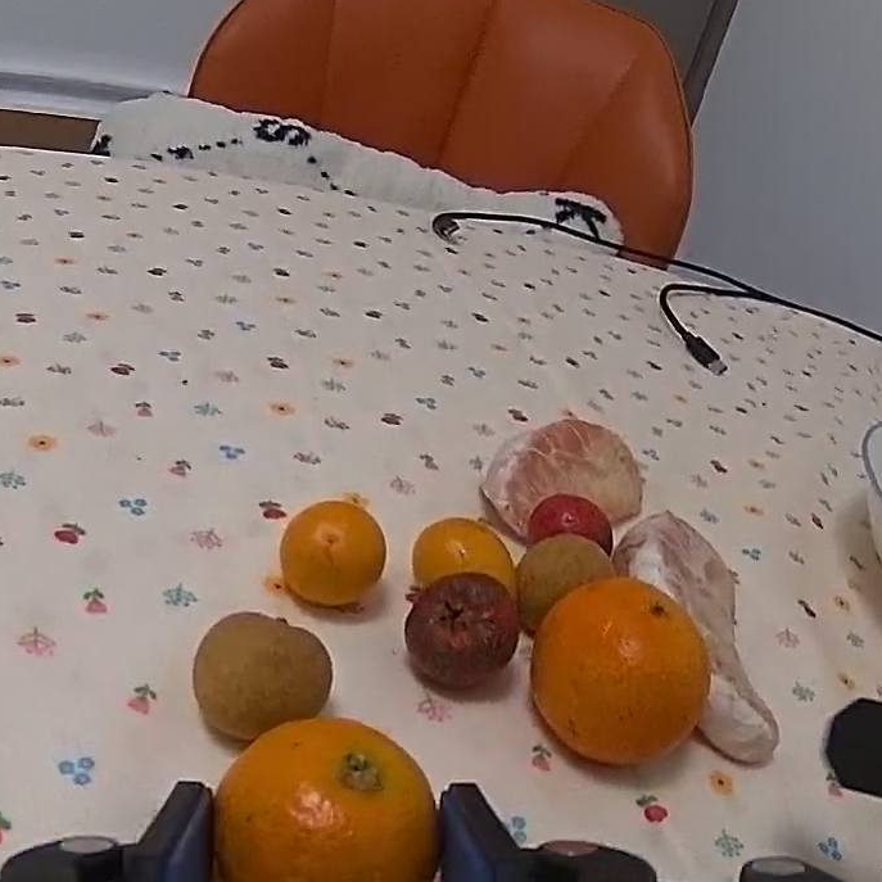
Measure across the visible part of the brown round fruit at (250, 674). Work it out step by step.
Actual size ≈ 2.8 cm
Opposite edges: (195, 697), (324, 644)
Size in pixels = √((324 − 195)² + (697 − 644)²) = 139 px
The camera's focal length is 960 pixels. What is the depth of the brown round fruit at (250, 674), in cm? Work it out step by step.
Depth = focal length × actual size ÷ size in pixels = 960 × 2.8 ÷ 139 = 19.3 cm
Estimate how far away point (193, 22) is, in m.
1.452
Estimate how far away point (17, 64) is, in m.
1.437
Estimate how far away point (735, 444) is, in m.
0.383
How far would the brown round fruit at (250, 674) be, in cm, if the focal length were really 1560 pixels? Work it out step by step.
Depth = focal length × actual size ÷ size in pixels = 1560 × 2.8 ÷ 139 = 31.4 cm
